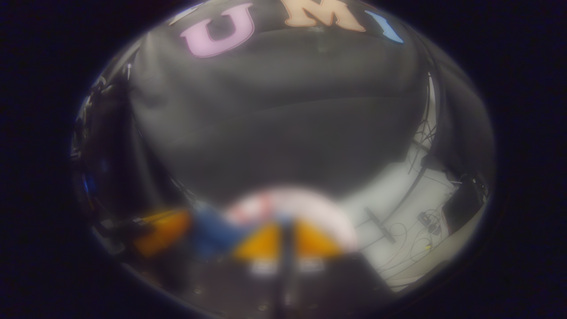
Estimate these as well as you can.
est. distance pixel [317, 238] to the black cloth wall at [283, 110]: 43.6 centimeters
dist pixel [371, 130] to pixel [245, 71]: 56.1 centimeters
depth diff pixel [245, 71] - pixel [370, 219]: -52.8 centimeters
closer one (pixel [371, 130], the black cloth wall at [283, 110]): The black cloth wall at [283, 110]
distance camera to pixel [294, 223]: 12.4 centimeters
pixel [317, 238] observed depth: 10.2 centimeters
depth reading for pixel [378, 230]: 80.8 centimeters
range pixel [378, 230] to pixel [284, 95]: 118.8 centimeters
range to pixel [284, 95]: 41.0 centimeters
